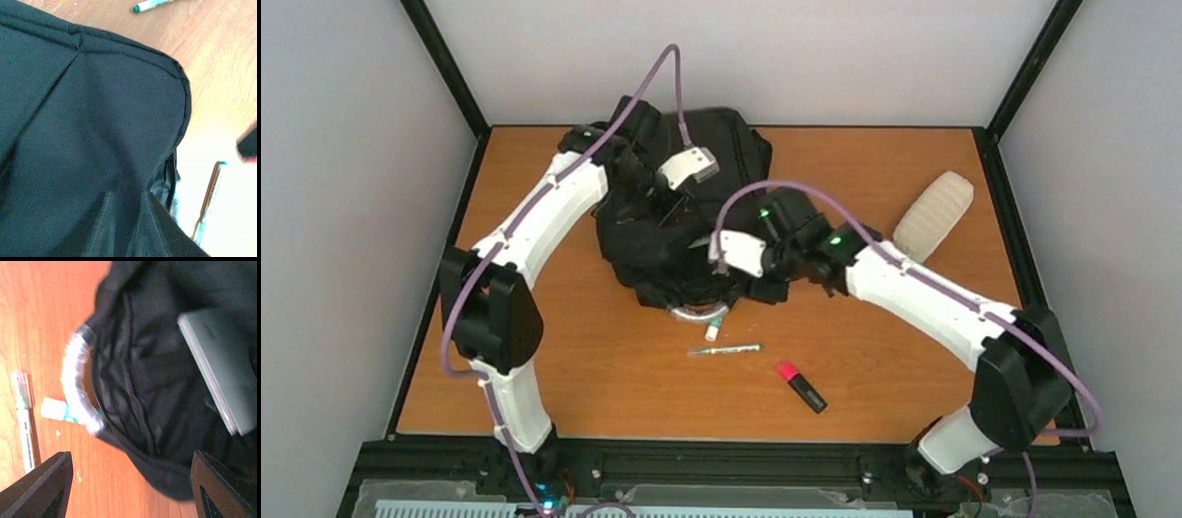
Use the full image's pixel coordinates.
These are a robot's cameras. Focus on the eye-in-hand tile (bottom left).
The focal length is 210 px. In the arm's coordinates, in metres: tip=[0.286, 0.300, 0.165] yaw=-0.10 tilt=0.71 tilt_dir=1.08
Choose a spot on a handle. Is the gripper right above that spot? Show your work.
Handle: pixel (79, 387)
Spot straight below the gripper: (90, 443)
Error right in the picture ~ -0.019 m
Error up in the picture ~ 0.056 m
Picture right, in the arm's axes = (cos(yaw), sin(yaw)) = (cos(-0.10), sin(-0.10)) = (0.995, -0.100)
Picture up, in the arm's axes = (-sin(yaw), cos(yaw)) = (0.100, 0.995)
Move = error right * picture right + error up * picture up = -0.019 * (0.995, -0.100) + 0.056 * (0.100, 0.995) = (-0.013, 0.058) m
New position = tip + move = (0.286, 0.300) + (-0.013, 0.058) = (0.273, 0.358) m
Distance to move = sqrt((-0.013)**2 + 0.058**2) = 0.059 m
Lined up (within 0.02 m)? 0.059 >= 0.02, so no
